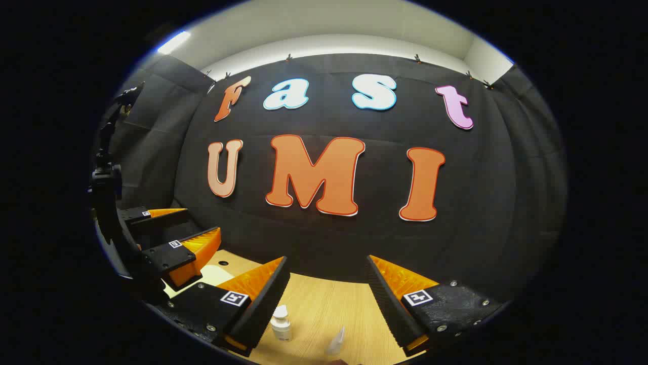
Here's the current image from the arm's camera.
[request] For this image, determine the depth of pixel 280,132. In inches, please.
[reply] approximately 23.2 in
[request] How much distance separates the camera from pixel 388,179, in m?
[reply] approximately 0.514 m
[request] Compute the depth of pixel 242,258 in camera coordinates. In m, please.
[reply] approximately 0.686 m
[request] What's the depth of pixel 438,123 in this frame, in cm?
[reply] approximately 45.9 cm
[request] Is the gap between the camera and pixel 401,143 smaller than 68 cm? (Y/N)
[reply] Y
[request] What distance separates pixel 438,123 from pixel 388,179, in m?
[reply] approximately 0.338 m
